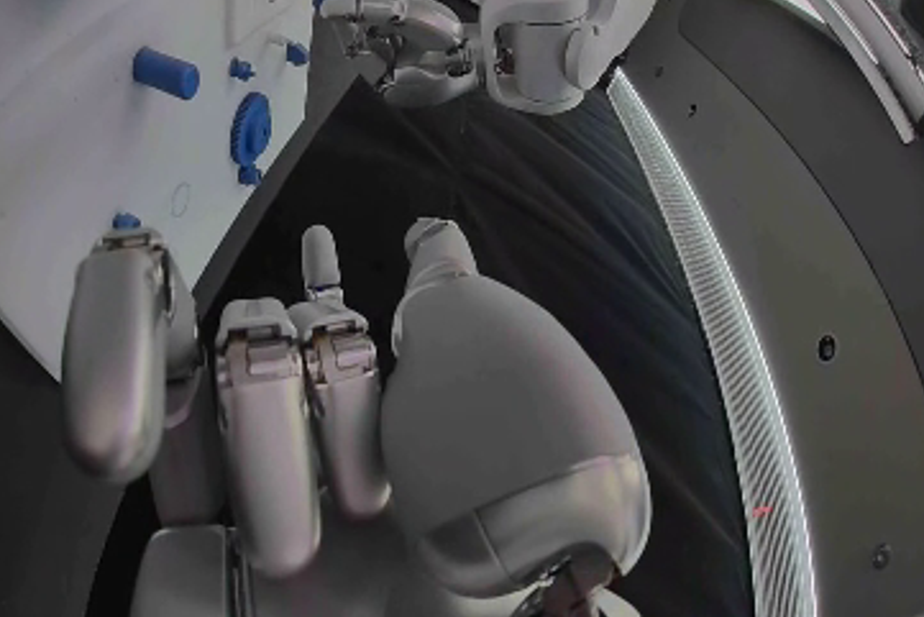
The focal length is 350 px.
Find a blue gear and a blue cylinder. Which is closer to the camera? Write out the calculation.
Blue gear: at (252, 126), depth ~ 28.3 cm
Blue cylinder: at (162, 72), depth ~ 13.2 cm
Depths: 13.2 < 28.3
Closer to the camera: blue cylinder
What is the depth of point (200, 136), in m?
0.226
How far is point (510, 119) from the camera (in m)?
1.516
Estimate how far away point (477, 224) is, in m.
1.002
